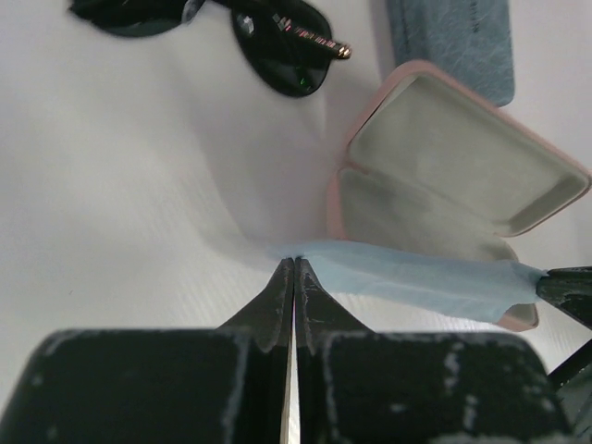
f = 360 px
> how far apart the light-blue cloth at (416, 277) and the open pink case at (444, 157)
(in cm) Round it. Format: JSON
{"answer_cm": 10}
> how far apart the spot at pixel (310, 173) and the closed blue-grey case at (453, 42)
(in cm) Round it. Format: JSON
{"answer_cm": 11}
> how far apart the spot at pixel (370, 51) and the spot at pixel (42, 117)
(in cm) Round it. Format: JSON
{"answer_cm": 19}
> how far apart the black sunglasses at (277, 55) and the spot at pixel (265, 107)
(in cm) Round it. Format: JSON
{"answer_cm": 3}
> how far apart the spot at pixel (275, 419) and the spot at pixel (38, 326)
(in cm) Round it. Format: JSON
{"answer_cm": 17}
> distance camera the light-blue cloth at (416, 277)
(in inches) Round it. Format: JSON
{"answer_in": 7}
